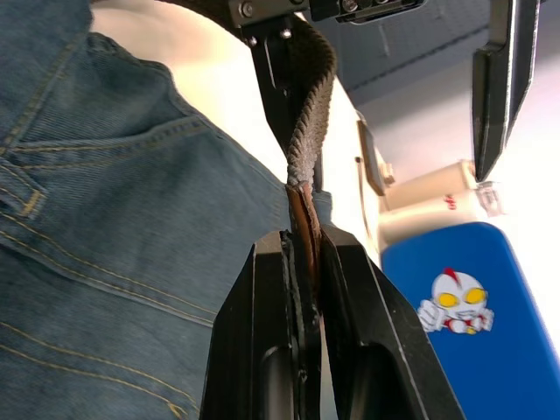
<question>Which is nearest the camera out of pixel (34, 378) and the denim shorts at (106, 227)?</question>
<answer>Pixel (34, 378).</answer>
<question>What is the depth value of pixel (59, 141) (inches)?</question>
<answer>6 in.</answer>
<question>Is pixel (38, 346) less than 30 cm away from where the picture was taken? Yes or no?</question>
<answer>Yes.</answer>
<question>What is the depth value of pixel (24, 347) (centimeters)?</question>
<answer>13 cm.</answer>
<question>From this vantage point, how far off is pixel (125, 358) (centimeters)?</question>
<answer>17 cm.</answer>
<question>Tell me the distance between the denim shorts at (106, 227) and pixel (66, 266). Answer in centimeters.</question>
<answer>3 cm.</answer>
